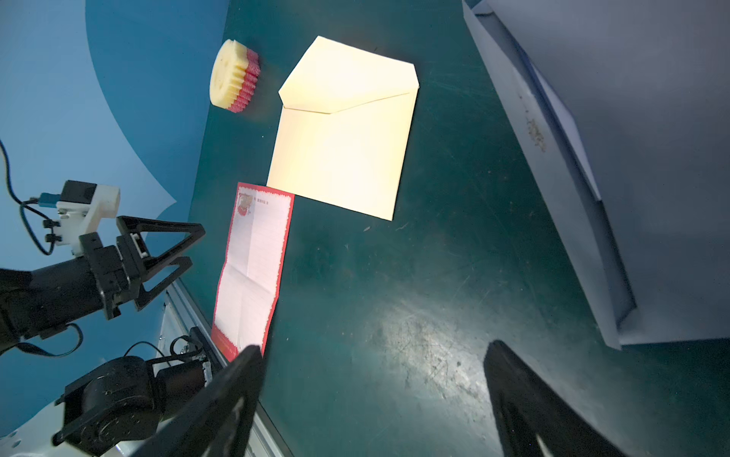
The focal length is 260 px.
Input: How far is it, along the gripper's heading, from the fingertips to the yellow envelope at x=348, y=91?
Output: About 8.9 in along the axis.
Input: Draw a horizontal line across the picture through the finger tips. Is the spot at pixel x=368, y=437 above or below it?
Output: The spot at pixel x=368, y=437 appears below the finger tips in the picture.
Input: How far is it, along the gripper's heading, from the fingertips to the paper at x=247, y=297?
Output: About 8.5 in along the axis.
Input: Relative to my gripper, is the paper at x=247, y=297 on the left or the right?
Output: I'd say left.
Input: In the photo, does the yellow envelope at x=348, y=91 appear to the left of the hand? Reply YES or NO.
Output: YES
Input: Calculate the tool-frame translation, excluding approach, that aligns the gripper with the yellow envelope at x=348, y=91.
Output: Move 0.8 in left and 3.0 in up.
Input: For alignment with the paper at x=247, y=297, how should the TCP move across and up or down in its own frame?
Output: It's 6.8 in left and 6.9 in down.
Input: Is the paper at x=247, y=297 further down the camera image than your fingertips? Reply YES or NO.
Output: NO.
